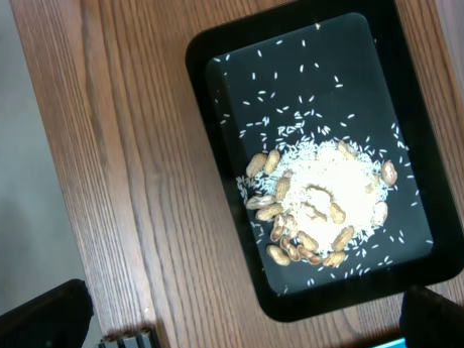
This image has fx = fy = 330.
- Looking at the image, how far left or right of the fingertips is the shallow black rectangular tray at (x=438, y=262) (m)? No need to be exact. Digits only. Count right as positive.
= 0.18
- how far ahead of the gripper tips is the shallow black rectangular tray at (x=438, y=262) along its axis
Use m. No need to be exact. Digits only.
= 0.18
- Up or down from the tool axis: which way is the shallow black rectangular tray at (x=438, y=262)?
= down
